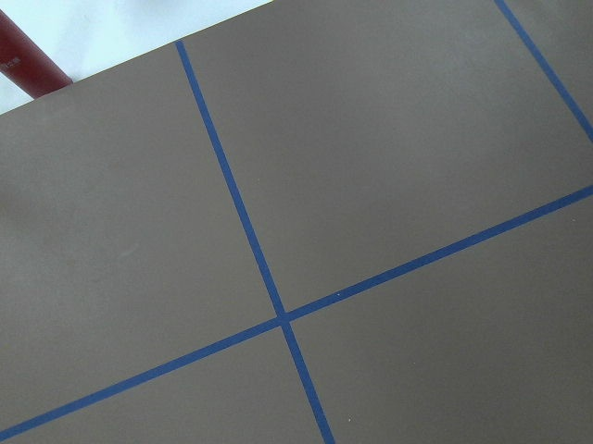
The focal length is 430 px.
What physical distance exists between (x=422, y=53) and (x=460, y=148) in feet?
0.442

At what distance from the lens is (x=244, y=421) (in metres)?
0.444

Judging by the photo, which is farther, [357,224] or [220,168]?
[220,168]

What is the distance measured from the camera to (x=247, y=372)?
0.456m

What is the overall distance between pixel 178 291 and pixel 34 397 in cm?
19.3

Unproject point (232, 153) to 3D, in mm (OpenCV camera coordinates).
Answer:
(-79, -87, 526)

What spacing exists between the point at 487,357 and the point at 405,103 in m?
0.300

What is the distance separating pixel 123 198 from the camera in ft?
1.721

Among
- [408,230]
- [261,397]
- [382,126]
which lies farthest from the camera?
[382,126]

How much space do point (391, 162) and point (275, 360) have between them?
25.8 cm

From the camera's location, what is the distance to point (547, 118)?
0.495 metres

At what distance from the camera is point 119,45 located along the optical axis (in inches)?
27.49

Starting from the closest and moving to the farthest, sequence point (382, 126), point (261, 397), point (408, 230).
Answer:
1. point (261, 397)
2. point (408, 230)
3. point (382, 126)

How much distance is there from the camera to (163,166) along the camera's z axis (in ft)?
1.740

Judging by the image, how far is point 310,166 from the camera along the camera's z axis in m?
0.510

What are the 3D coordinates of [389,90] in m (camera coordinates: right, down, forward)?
(0.113, -0.164, 0.525)

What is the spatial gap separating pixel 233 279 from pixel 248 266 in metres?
0.022

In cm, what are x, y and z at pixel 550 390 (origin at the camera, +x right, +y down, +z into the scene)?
(25.0, 16.4, 42.2)

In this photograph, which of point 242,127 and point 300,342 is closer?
point 300,342

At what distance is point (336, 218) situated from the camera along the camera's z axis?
19.30 inches

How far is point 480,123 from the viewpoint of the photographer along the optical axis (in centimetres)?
50.2

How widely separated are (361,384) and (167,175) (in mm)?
329
